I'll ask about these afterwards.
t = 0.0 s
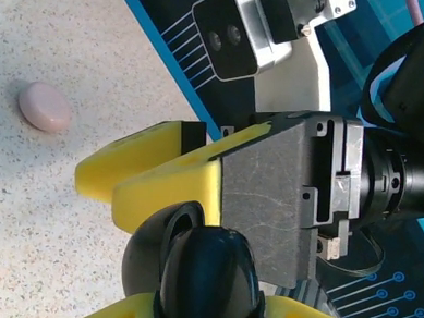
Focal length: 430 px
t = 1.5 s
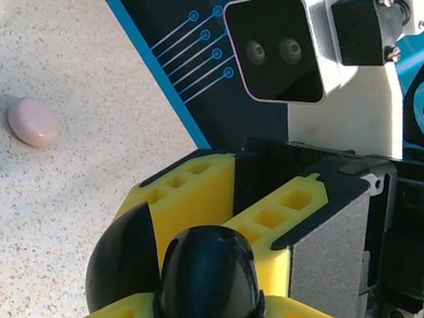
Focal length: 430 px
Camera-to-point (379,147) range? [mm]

163 millimeters

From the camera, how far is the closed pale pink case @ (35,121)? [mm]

382 millimeters

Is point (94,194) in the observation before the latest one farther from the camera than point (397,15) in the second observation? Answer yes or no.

yes

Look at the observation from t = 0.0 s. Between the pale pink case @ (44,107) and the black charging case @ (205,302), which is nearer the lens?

the black charging case

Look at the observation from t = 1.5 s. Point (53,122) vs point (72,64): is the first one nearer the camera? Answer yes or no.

yes

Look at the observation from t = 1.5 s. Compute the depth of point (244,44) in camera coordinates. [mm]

170 millimeters

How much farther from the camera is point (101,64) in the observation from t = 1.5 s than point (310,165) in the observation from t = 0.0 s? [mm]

404 millimeters

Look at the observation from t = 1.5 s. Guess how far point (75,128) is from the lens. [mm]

458 millimeters

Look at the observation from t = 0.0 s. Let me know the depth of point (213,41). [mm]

210 millimeters

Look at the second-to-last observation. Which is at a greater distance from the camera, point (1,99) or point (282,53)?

point (1,99)

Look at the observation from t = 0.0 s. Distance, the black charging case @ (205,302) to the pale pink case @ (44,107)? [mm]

344 millimeters

